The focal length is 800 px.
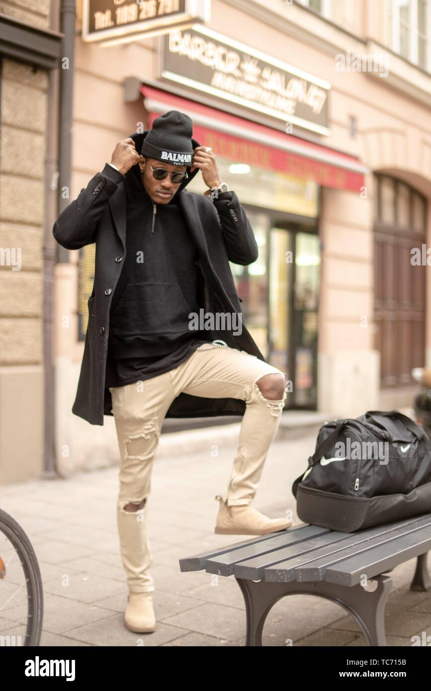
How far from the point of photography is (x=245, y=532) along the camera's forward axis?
3217 millimetres

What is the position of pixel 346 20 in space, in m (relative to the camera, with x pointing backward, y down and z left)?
(-10.80, -4.36, -1.76)

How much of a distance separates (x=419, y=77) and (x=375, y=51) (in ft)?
4.88

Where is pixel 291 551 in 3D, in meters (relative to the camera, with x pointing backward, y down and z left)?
(-2.89, 0.74, -0.27)

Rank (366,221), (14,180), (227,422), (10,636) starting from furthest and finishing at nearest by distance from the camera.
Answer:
(366,221), (227,422), (14,180), (10,636)

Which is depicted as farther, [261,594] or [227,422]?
[227,422]

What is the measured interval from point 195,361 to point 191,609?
1188 millimetres

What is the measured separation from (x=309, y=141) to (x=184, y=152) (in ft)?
22.3

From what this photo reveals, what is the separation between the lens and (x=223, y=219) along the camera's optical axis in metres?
3.37

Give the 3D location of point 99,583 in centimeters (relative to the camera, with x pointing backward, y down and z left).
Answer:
(-406, 121, 59)

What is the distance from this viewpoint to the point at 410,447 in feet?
11.2

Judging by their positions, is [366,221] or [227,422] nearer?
[227,422]

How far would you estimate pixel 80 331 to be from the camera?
7.00m

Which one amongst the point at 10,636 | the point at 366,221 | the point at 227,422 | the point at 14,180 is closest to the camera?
the point at 10,636

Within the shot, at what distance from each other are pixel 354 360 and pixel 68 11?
233 inches

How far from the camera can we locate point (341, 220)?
10.6 metres

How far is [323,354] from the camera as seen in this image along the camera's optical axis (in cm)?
1043

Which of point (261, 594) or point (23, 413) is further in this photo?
point (23, 413)

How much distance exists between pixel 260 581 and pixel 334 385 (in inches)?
297

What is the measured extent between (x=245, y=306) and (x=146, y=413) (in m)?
6.06

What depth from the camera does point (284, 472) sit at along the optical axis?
7.43 m

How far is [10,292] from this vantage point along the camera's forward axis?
6359 millimetres

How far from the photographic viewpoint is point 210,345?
3.39 metres
